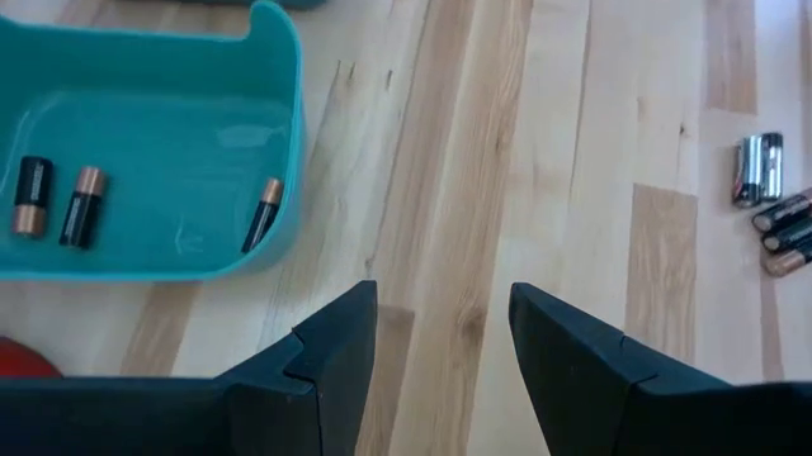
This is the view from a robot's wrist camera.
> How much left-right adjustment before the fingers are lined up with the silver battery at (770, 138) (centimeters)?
24.0 cm right
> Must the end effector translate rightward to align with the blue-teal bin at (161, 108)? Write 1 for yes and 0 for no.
0
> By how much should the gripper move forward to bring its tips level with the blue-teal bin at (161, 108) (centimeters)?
18.2 cm
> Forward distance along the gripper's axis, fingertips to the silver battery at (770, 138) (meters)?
0.192 m
